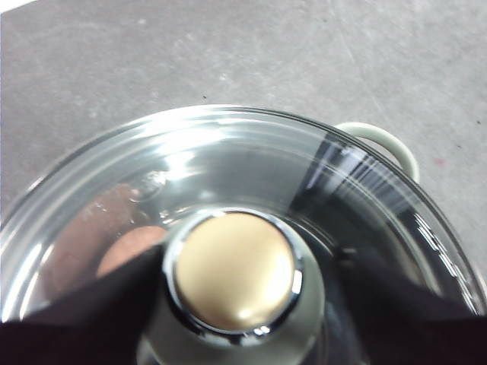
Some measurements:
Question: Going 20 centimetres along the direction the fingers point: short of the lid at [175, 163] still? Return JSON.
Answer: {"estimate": false}

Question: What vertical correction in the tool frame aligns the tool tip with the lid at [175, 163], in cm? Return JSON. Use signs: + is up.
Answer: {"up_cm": 0.6}

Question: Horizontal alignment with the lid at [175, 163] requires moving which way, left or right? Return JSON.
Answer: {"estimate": "left"}

